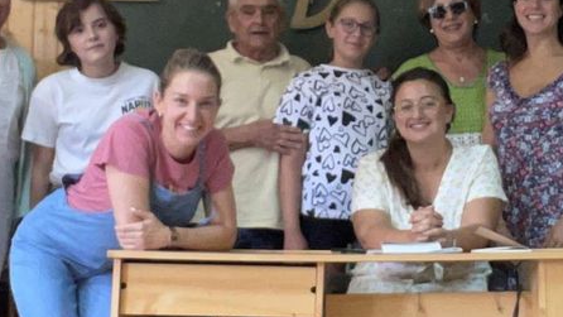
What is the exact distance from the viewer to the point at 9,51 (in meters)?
3.46

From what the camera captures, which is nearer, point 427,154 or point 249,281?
point 249,281

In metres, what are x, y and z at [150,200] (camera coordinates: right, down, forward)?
(-0.34, 0.11, 2.64)

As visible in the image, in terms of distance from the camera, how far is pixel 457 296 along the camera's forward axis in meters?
2.61

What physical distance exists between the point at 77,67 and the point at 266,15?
686 millimetres

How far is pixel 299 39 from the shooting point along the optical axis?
408 centimetres

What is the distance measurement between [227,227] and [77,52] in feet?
3.07

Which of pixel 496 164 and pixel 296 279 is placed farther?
pixel 496 164

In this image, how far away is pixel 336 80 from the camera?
131 inches

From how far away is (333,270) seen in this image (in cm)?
320

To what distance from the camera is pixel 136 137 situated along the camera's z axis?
260 cm

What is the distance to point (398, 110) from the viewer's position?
2914 mm

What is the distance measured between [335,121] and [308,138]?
11cm

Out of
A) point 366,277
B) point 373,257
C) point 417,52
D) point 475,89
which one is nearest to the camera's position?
point 373,257

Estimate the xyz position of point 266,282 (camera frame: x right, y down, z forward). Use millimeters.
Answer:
(-36, 303, 2467)

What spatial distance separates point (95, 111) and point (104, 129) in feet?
0.21

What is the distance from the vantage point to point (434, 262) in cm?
244

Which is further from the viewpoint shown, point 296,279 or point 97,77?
point 97,77

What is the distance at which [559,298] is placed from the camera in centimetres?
246

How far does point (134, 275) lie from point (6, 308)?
4.75ft

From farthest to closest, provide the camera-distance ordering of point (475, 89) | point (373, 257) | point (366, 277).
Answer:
point (475, 89) → point (366, 277) → point (373, 257)

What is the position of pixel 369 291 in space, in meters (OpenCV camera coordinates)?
(0.25, 0.37, 2.84)

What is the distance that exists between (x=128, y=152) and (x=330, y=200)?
0.85 metres
